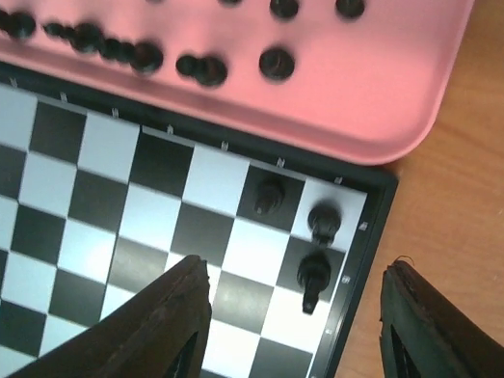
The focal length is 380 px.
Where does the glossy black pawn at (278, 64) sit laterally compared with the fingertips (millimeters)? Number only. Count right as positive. -12
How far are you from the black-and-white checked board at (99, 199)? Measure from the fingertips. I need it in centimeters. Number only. 16.5
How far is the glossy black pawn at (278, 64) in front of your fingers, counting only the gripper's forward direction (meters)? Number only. 0.125
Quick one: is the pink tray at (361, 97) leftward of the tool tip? no
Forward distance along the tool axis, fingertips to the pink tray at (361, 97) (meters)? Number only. 0.128
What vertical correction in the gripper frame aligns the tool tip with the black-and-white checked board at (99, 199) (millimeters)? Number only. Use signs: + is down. 49
